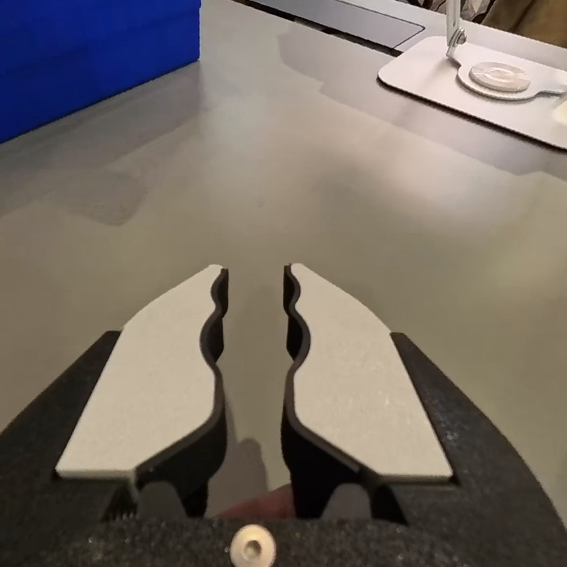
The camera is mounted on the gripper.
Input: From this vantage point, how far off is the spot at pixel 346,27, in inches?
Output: 20.7
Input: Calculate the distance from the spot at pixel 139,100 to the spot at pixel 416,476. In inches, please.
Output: 16.6
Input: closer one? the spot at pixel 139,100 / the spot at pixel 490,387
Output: spot at pixel 490,387
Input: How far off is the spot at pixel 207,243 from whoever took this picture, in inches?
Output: 10.4
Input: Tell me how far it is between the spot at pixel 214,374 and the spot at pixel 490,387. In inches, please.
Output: 7.6
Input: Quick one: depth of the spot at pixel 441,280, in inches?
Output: 10.2
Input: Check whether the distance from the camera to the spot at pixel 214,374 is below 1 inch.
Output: No
